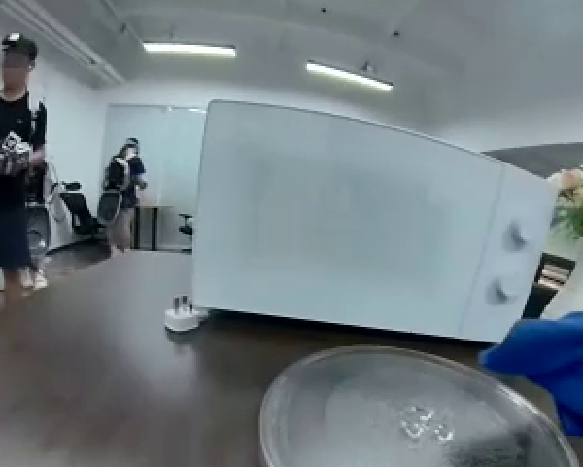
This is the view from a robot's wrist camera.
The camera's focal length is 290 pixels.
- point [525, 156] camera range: 126in
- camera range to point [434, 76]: 183in
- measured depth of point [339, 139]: 13in
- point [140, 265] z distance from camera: 25in
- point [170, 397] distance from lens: 8in
